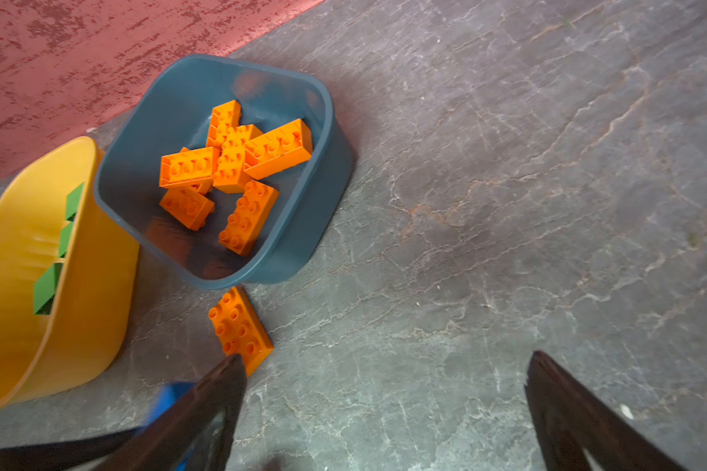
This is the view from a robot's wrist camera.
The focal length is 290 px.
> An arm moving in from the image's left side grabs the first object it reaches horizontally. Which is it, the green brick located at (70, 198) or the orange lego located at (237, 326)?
The green brick
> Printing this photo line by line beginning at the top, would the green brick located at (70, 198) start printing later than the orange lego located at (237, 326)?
No
